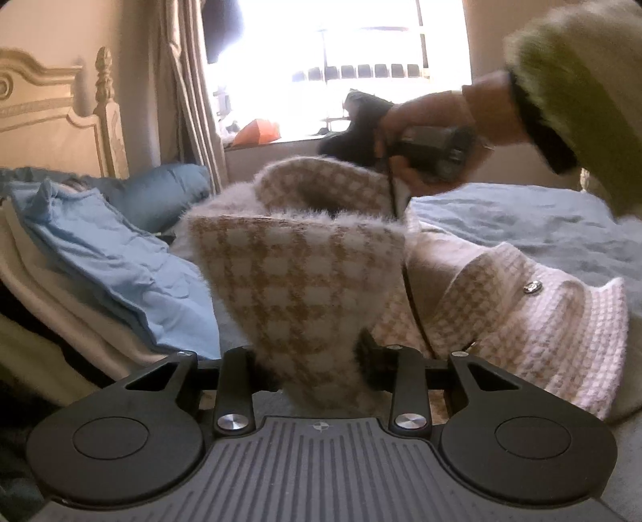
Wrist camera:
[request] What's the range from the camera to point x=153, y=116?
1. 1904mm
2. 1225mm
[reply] 2
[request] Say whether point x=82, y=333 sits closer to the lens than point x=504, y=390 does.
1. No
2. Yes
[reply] 1
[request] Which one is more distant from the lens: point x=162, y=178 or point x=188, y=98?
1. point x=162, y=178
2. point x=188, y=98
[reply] 2
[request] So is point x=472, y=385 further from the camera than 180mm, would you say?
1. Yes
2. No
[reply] 2
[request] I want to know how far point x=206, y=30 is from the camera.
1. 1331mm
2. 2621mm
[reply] 1
